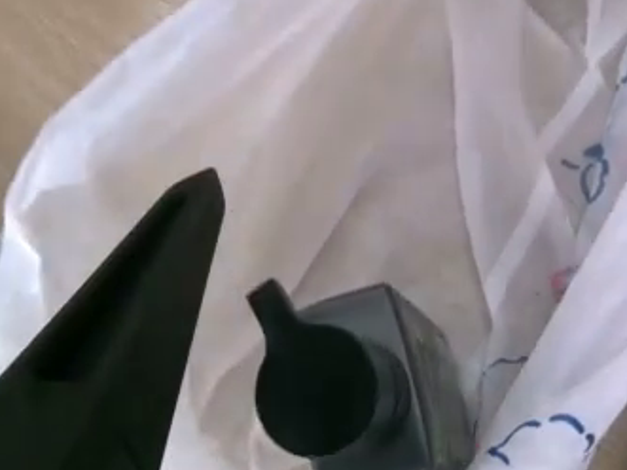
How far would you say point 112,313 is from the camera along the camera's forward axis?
0.298 feet

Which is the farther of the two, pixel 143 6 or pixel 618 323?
pixel 143 6

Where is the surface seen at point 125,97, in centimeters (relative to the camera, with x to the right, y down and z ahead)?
(-5.9, -4.4, 20.9)

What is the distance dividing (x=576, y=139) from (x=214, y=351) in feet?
0.58

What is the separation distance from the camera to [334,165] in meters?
0.28

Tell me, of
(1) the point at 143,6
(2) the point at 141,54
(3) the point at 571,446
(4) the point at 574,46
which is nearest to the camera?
(3) the point at 571,446

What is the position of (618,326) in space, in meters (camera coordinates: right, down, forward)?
(0.080, 0.024, 0.152)

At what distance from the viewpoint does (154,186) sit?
239mm

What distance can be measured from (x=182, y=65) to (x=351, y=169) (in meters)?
0.09

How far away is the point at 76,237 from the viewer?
221 mm

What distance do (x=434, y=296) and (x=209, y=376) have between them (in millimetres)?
103

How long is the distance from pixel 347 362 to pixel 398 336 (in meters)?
0.03

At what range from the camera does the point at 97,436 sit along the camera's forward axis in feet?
0.25

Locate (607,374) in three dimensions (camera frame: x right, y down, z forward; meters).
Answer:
(0.075, 0.036, 0.149)

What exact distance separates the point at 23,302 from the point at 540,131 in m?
0.20

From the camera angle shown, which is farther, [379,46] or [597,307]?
[379,46]

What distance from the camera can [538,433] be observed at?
0.15 m

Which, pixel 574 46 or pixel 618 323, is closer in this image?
pixel 618 323

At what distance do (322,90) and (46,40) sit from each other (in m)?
0.21

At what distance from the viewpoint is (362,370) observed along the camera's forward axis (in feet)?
0.46

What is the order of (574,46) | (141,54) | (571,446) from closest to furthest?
(571,446) < (141,54) < (574,46)

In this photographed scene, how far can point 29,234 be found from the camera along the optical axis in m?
0.21

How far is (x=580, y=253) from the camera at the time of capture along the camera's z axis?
225 millimetres
